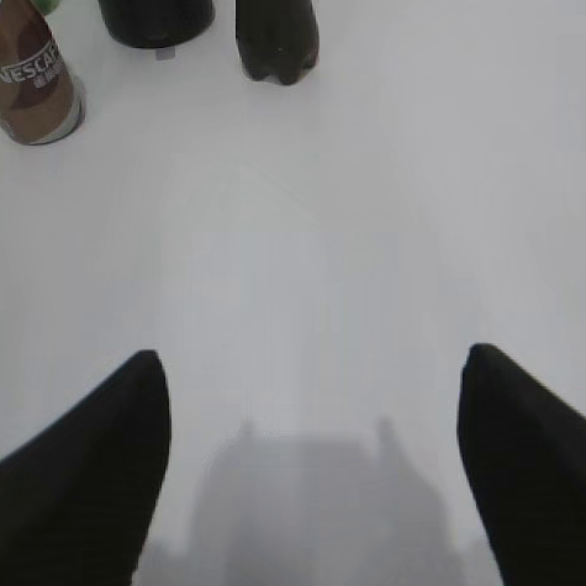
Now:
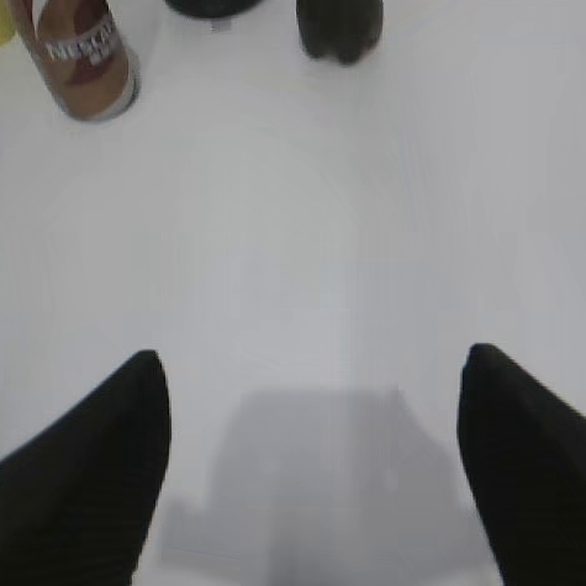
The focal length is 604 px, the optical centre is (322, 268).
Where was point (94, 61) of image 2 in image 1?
[38, 84]
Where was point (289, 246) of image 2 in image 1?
[235, 252]
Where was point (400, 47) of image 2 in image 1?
[336, 68]
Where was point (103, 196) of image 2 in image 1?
[49, 215]
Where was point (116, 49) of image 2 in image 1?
[60, 74]
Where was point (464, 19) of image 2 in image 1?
[395, 41]
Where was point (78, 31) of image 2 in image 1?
[21, 56]
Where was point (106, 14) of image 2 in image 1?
[49, 40]
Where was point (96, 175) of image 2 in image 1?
[43, 196]
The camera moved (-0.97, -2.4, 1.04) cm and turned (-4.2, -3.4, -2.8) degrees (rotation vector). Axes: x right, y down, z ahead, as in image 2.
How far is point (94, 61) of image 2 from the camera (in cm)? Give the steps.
In image 1: (38, 84)
Lens distortion: small
With the camera's turn undone = (38, 84) rotated by (4.2, 3.4, 2.8) degrees = (84, 27)
Disparity in y = 27 - 61 = -34 px
Pixels from centre = 27 - 268 = -241 px
Depth = (focal length · move down - pixels from centre · move ahead) / disparity = (604 · (-2.4) - (-241) · 1.04) / (-34) = (-1449.6 - (-250.64)) / (-34) = -1198.96 / (-34) = 35.3 cm
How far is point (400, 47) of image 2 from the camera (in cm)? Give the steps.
In image 1: (336, 68)
Lens distortion: small
With the camera's turn undone = (336, 68) rotated by (4.2, 3.4, 2.8) degrees = (384, 19)
Disparity in y = 19 - 47 = -28 px
Pixels from centre = 19 - 268 = -249 px
Depth = (focal length · move down - pixels from centre · move ahead) / disparity = (604 · (-2.4) - (-249) · 1.04) / (-28) = (-1449.6 - (-258.96)) / (-28) = -1190.64 / (-28) = 42.5 cm
